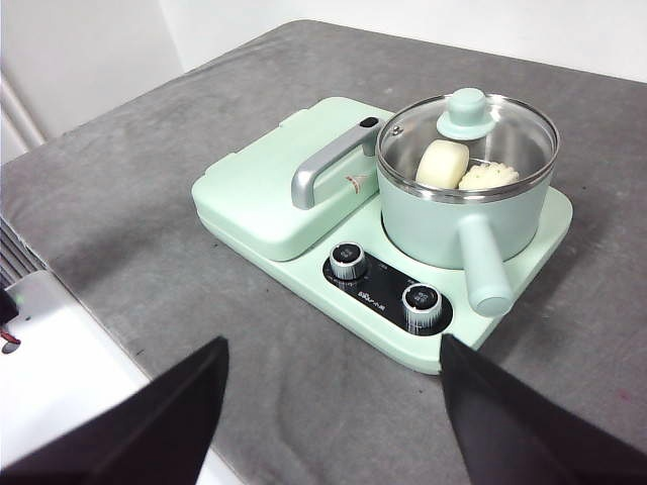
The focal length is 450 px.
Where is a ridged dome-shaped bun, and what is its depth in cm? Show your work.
Pixel: (489, 176)
Opposite edges: (459, 183), (515, 170)
Size in the image = √((515 − 459)² + (183 − 170)²) = 57 px
Actual size ≈ 5.0 cm
Distance = focal length × actual size / size in the image = 450 × 5.0 / 57 = 39.5 cm
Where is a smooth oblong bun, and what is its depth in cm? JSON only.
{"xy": [442, 163], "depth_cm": 42.9}
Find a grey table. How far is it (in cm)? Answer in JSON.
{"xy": [203, 131], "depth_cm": 78.1}
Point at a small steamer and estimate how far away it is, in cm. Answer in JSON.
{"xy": [459, 208], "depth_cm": 36.8}
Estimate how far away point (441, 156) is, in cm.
43.1
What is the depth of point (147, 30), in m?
1.500
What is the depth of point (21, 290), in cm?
55.9
